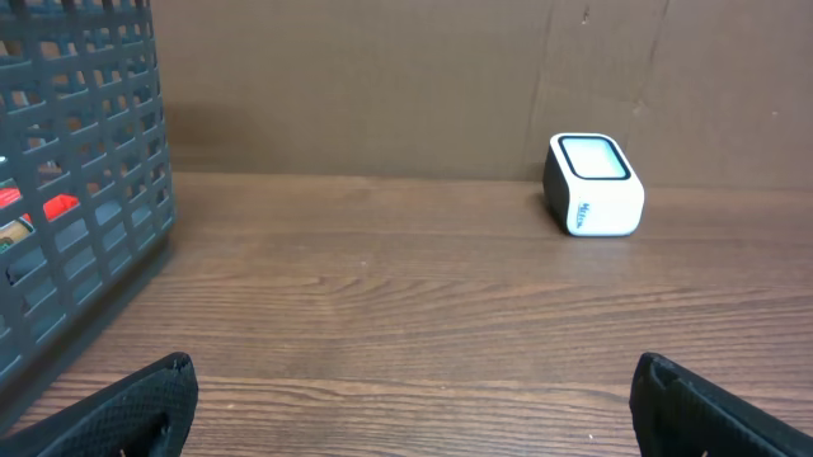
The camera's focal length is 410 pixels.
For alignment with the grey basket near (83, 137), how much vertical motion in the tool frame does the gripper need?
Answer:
Around 0.8 cm up, I think.
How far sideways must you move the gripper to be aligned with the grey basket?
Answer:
It comes to 21.6 cm to the left.
